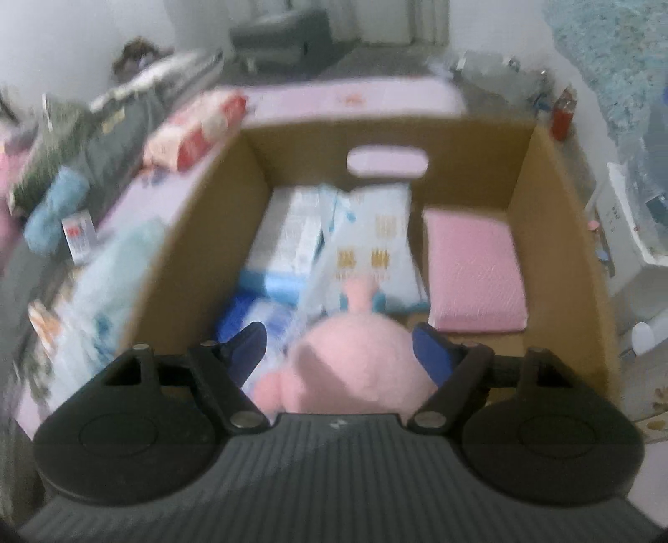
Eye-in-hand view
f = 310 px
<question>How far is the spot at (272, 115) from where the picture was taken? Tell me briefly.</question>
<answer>Relative to the camera, the spot at (272, 115) sits at a depth of 49.4 cm.</answer>
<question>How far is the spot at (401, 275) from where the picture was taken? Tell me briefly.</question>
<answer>Relative to the camera, the spot at (401, 275) sits at a depth of 25.4 cm.</answer>
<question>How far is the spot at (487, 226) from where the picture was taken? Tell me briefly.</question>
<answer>Relative to the camera, the spot at (487, 226) sits at a depth of 25.6 cm.</answer>
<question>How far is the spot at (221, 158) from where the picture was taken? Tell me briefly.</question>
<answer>Relative to the camera, the spot at (221, 158) sits at a depth of 25.6 cm.</answer>
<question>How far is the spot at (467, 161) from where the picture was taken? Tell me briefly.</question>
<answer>Relative to the camera, the spot at (467, 161) sits at a depth of 25.6 cm.</answer>
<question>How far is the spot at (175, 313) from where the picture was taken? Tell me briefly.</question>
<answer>Relative to the camera, the spot at (175, 313) sits at a depth of 20.9 cm.</answer>
